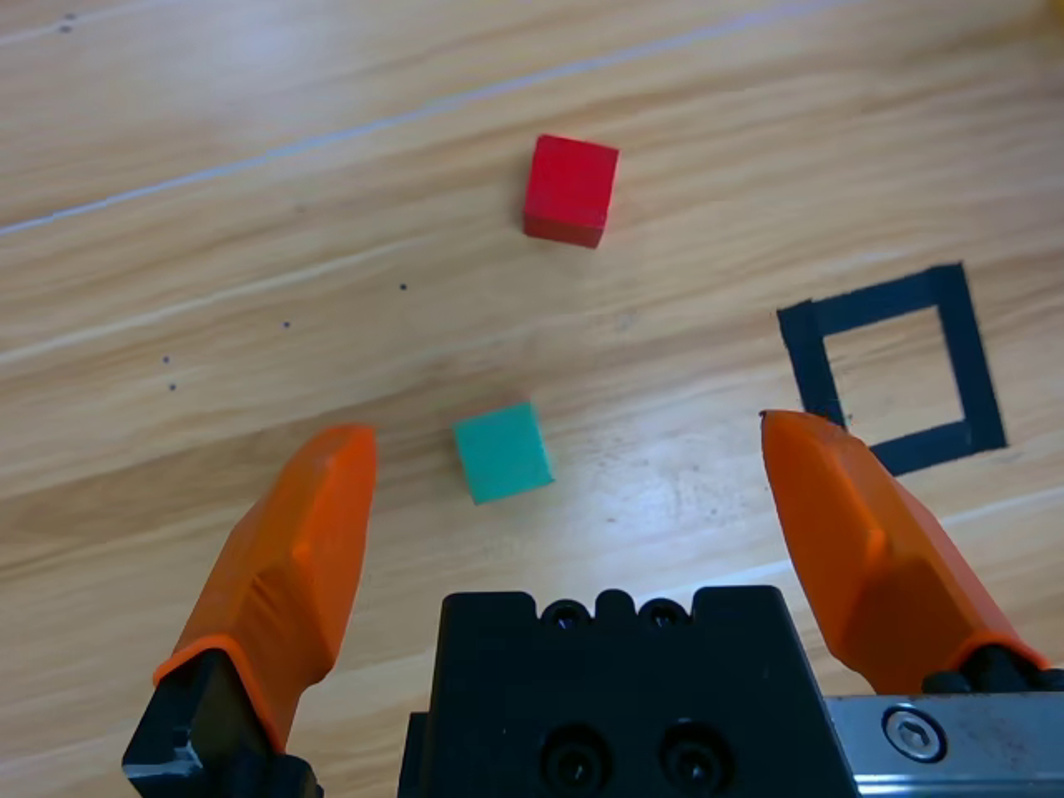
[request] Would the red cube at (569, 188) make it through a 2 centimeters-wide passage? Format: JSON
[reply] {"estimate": false}
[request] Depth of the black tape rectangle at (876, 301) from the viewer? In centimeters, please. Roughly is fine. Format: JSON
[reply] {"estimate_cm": 35}
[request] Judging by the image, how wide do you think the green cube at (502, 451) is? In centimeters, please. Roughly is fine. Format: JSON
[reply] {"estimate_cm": 4}
